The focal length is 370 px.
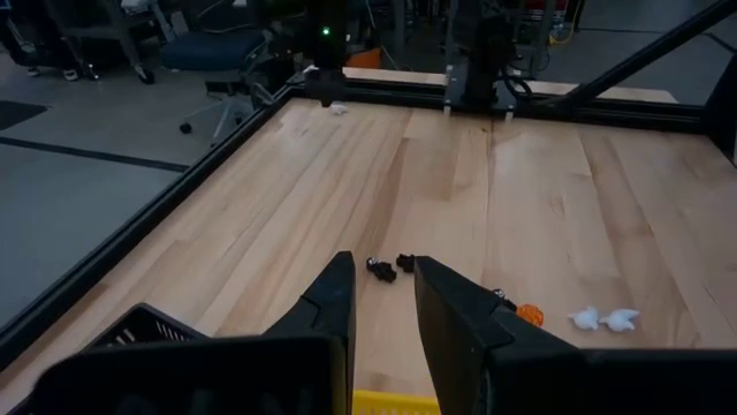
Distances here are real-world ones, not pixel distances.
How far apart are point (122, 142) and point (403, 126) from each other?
2.634 m

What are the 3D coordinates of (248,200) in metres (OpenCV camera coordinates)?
(-0.163, -0.015, 0.496)

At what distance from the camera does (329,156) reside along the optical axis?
57.6cm

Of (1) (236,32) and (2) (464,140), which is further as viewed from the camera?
(1) (236,32)

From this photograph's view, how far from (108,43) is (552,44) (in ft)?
14.247

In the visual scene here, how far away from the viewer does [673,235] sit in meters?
0.421

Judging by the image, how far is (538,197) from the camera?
48.3cm

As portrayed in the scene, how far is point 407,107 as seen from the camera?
70.8 cm

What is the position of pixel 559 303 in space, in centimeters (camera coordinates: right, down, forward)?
(18.0, 8.8, 35.4)

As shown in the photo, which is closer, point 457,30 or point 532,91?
point 457,30

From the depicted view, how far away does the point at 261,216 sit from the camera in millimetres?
468

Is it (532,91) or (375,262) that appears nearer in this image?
(375,262)

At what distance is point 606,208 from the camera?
18.23 inches

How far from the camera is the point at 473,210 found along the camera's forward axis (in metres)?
0.466

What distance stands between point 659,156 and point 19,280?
2.245m

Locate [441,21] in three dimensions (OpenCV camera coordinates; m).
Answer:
(0.705, -1.886, 3.692)

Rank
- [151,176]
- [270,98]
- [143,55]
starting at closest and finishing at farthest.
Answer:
[270,98]
[151,176]
[143,55]

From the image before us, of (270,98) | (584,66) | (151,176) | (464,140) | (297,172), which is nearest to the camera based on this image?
(297,172)

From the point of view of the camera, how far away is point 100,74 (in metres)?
3.662

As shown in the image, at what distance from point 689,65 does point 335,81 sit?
13.201ft

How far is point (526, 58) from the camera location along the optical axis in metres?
3.248

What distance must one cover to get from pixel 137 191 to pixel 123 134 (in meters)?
0.856

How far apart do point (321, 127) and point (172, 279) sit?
1.197 feet
